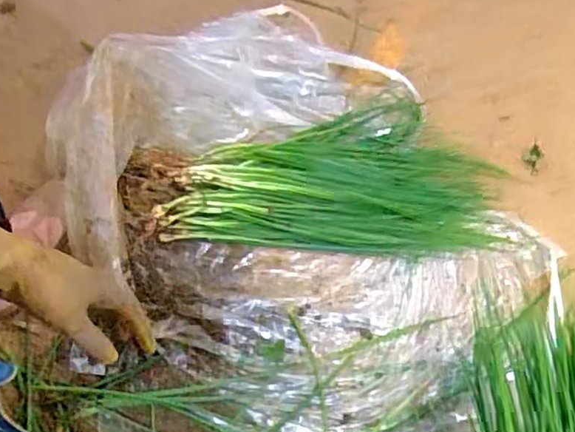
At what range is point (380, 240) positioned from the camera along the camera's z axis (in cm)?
91.1

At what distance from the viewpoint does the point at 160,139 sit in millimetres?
938

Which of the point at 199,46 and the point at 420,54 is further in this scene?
the point at 420,54

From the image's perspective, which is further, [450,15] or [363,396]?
[450,15]

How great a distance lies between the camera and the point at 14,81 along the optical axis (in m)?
1.088

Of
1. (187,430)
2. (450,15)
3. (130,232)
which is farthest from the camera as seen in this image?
(450,15)

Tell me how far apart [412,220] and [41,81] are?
0.717 metres

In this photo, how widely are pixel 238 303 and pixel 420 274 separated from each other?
280 mm

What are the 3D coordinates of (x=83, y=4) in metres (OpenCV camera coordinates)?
(-0.395, -0.411, 1.151)

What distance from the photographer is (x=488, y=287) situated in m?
0.903

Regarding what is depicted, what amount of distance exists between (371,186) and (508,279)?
0.254 metres

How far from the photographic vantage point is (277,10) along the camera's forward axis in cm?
104.7

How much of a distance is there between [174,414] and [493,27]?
81.1 centimetres

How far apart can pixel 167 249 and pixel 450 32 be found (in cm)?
60.4

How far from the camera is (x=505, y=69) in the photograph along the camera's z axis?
3.372 ft

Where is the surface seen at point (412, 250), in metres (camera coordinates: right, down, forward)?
(0.193, 0.053, 0.915)

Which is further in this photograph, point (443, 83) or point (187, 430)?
point (443, 83)

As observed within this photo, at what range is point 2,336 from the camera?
2.670ft

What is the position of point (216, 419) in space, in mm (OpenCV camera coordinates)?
(-94, 270, 772)

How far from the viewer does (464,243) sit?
0.928 metres

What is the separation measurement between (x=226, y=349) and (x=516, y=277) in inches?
18.09

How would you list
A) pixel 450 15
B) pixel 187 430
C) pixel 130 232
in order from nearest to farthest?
pixel 187 430, pixel 130 232, pixel 450 15

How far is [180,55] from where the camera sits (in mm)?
900
